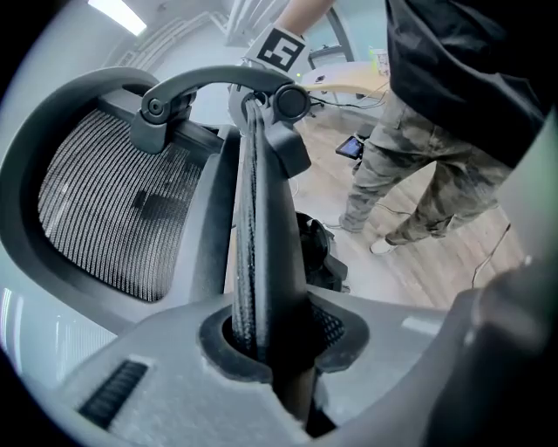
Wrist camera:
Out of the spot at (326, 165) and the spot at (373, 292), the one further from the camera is the spot at (326, 165).
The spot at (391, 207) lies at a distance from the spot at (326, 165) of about 78.7 centimeters.
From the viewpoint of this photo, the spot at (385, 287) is 67.9 centimeters away.
